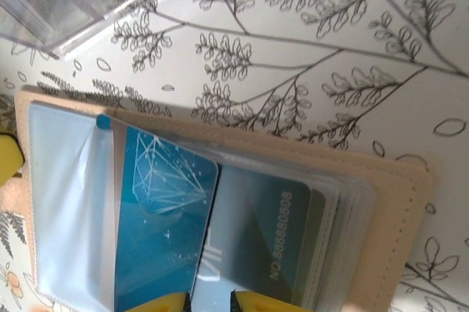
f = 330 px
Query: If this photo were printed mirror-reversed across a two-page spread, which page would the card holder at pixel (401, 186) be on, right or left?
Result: Left
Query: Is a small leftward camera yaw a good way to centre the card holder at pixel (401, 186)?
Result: No
